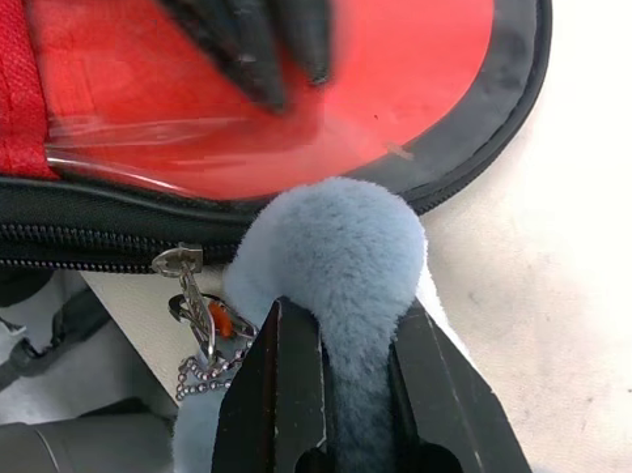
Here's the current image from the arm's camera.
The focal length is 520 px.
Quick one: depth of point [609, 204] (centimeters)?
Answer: The camera is 17.1 cm from point [609, 204].
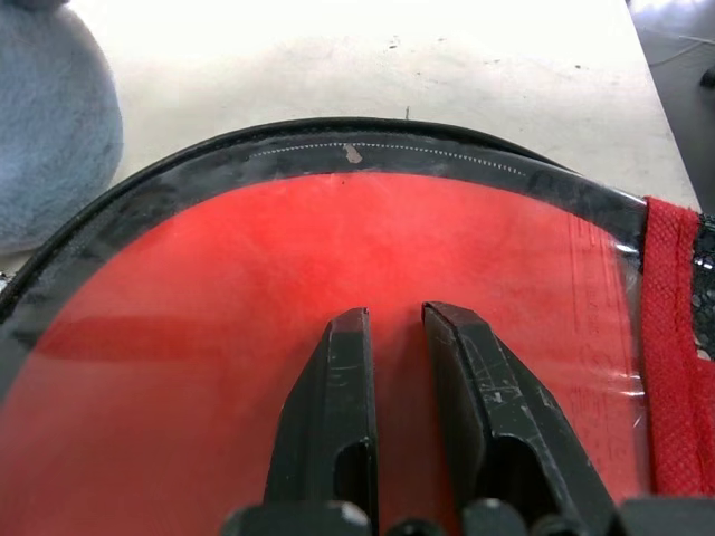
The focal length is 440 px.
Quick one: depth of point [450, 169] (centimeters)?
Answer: The camera is 13.2 cm from point [450, 169].
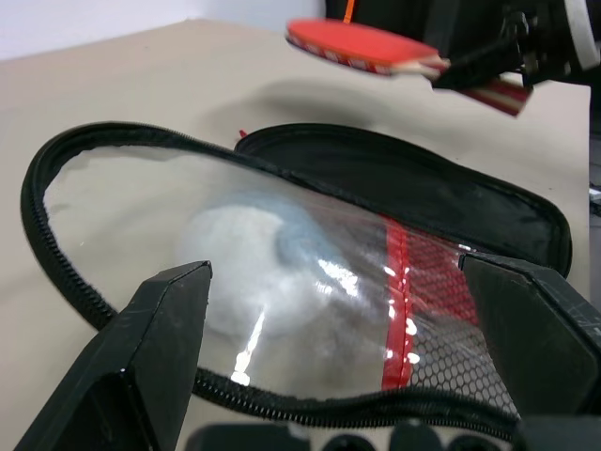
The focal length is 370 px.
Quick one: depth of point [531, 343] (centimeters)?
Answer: The camera is 7.3 cm from point [531, 343].
